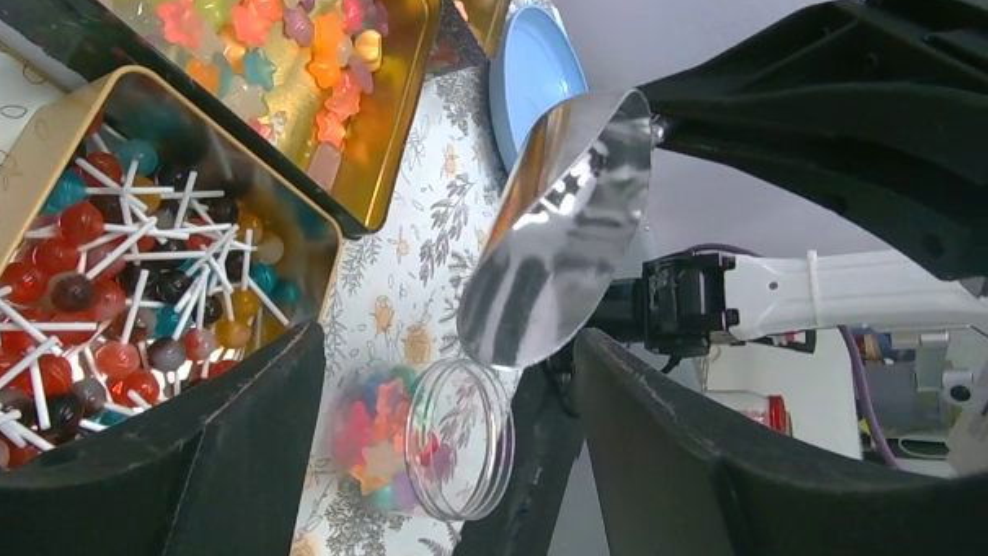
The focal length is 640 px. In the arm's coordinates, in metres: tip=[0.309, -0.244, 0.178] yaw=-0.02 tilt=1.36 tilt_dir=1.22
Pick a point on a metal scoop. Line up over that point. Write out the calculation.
Metal scoop: pixel (576, 189)
Going straight down, the gripper lands at: (107, 377)
Offset right in the image ≈ 0.045 m
Offset up in the image ≈ 0.051 m
Image right, in the arm's axes = (cos(yaw), sin(yaw)) = (cos(-0.02), sin(-0.02)) = (1.000, -0.020)
Image up, in the arm's axes = (-sin(yaw), cos(yaw)) = (0.020, 1.000)
Move = offset right * image right + offset up * image up = 0.045 * (1.000, -0.020) + 0.051 * (0.020, 1.000) = (0.046, 0.050) m
Target = tip + move = (0.309, -0.244) + (0.046, 0.050) = (0.355, -0.194) m
Length of the move = sqrt(0.046^2 + 0.050^2) = 0.068 m
Lined up already (within 0.02 m)? 0.068 >= 0.02, so no
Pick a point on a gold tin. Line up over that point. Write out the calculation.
Gold tin: pixel (142, 108)
Going straight down, the gripper lands at: (107, 377)
Offset right in the image ≈ -0.016 m, ignoring height (the point only appears right of the landing spot because of the viewpoint)
Offset up in the image ≈ 0.094 m
Image right, in the arm's axes = (cos(yaw), sin(yaw)) = (cos(-0.02), sin(-0.02)) = (1.000, -0.020)
Image up, in the arm's axes = (-sin(yaw), cos(yaw)) = (0.020, 1.000)
Move = offset right * image right + offset up * image up = -0.016 * (1.000, -0.020) + 0.094 * (0.020, 1.000) = (-0.014, 0.094) m
Target = tip + move = (0.309, -0.244) + (-0.014, 0.094) = (0.295, -0.150) m
Length of the move = sqrt((-0.014)^2 + 0.094^2) = 0.095 m
Lined up already (within 0.02 m)? 0.095 >= 0.02, so no
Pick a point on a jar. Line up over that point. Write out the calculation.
Jar: pixel (424, 442)
Going straight down, the gripper lands at: (107, 377)
Offset right in the image ≈ 0.164 m
Offset up in the image ≈ -0.018 m
Image right, in the arm's axes = (cos(yaw), sin(yaw)) = (cos(-0.02), sin(-0.02)) = (1.000, -0.020)
Image up, in the arm's axes = (-sin(yaw), cos(yaw)) = (0.020, 1.000)
Move = offset right * image right + offset up * image up = 0.164 * (1.000, -0.020) + (-0.018) * (0.020, 1.000) = (0.164, -0.021) m
Target = tip + move = (0.309, -0.244) + (0.164, -0.021) = (0.473, -0.265) m
Length of the move = sqrt(0.164^2 + (-0.021)^2) = 0.165 m
Lined up already (within 0.02 m)? 0.165 >= 0.02, so no
